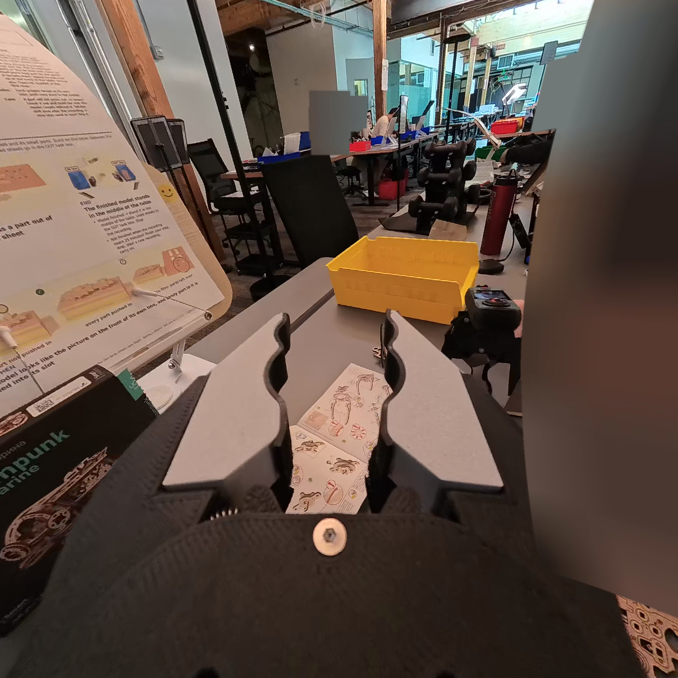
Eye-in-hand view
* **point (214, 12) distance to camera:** 426 cm
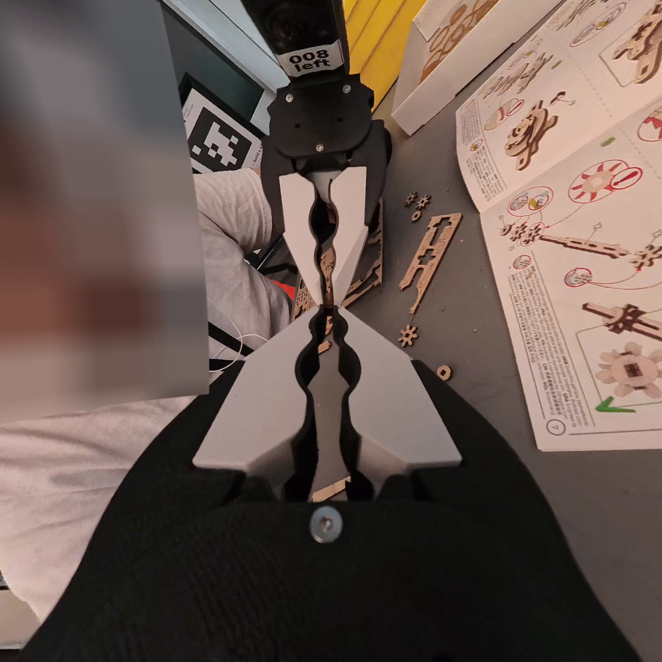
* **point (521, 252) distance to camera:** 16 cm
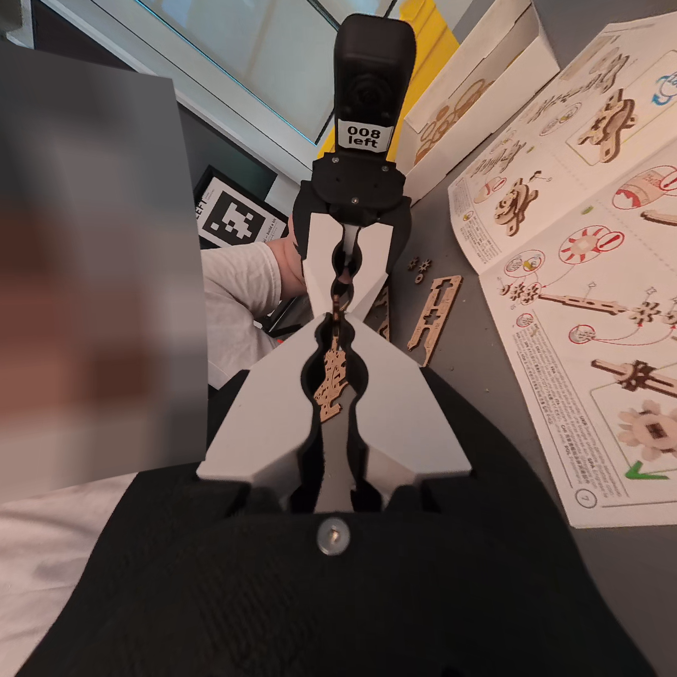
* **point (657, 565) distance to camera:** 9 cm
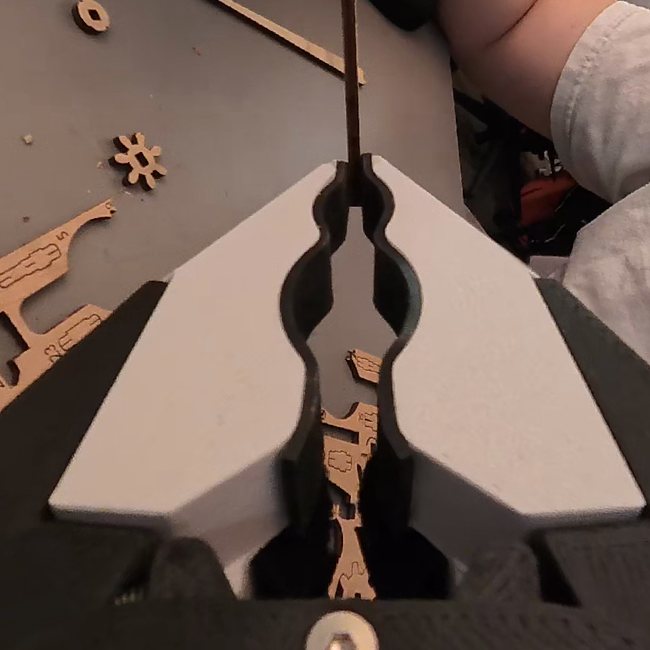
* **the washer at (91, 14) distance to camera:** 17 cm
